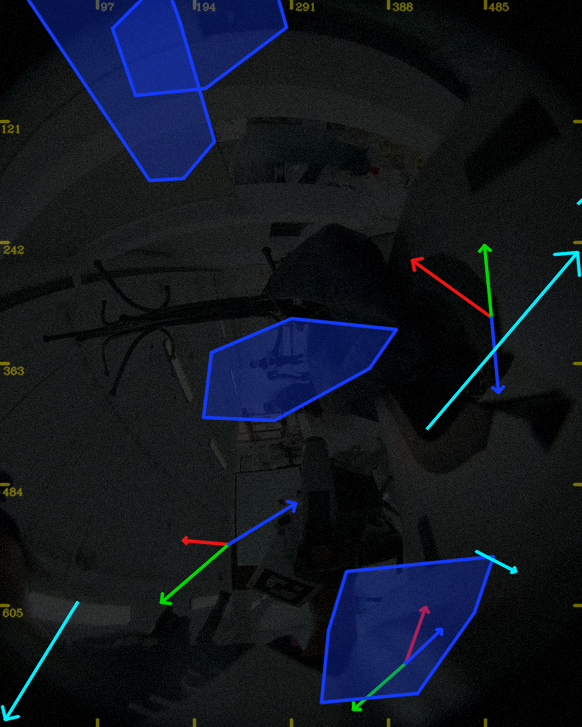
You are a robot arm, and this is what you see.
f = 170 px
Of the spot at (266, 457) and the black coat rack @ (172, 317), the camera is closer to the black coat rack @ (172, 317).
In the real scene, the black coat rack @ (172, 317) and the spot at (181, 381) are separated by 2.63 metres, point to point.
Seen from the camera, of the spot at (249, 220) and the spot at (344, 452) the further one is the spot at (344, 452).
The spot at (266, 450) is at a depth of 3.89 metres.
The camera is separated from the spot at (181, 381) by 2.56 metres.
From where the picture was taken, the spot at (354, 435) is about 2.35 metres away.
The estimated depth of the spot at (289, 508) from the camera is 1.74 metres.
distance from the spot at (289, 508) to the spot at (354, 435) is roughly 1.35 metres
